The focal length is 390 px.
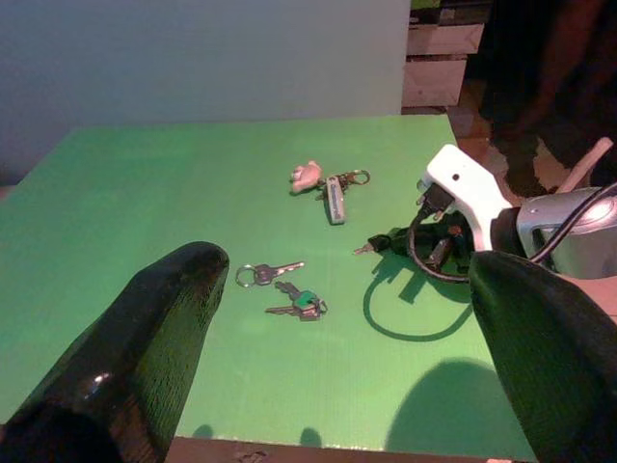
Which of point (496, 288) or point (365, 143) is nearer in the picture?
point (496, 288)

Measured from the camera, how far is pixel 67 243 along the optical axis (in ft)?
1.472

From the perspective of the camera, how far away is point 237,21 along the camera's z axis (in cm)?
50.3

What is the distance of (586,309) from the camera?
0.068m

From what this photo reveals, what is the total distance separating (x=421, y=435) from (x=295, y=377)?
0.107 m

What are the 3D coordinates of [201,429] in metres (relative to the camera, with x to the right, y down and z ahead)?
(-0.087, 0.152, 0.305)

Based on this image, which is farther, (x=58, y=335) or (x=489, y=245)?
(x=58, y=335)

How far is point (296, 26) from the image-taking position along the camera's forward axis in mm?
504

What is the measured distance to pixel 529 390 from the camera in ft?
0.246

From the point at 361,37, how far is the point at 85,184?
41.6 centimetres

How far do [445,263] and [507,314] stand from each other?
0.970ft

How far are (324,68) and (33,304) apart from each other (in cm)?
44.9

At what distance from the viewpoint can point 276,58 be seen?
0.535 m

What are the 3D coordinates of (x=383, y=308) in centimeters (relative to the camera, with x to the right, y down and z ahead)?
(6.6, 6.9, 36.6)

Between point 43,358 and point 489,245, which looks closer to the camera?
point 489,245

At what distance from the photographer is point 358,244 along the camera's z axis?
42.1cm

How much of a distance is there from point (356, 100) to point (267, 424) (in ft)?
1.477

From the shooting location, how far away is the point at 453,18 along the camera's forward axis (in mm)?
1016

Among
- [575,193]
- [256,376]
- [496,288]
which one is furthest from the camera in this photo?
[256,376]

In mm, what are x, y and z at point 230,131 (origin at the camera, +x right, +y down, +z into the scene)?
(-123, -155, 591)

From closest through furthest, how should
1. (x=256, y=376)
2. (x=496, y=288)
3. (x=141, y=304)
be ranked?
(x=141, y=304) → (x=496, y=288) → (x=256, y=376)

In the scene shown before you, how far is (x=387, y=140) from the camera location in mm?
548

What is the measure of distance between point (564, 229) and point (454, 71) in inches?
39.02
